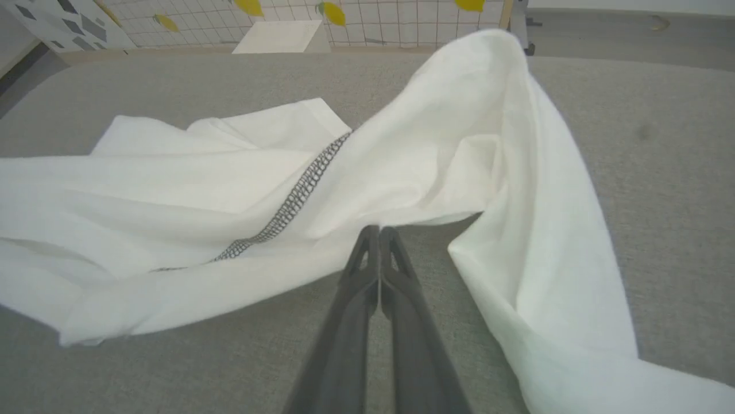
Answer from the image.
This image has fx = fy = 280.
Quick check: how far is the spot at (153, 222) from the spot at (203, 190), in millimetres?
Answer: My estimate is 31 millimetres.
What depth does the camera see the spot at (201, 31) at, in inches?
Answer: I'd say 35.3 inches.
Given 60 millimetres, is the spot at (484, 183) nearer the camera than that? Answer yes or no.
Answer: no
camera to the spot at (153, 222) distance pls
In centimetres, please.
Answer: Estimated at 15.3 centimetres.
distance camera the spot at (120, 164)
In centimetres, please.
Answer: Roughly 16.6 centimetres.
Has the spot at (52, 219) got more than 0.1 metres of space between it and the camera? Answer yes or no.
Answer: yes
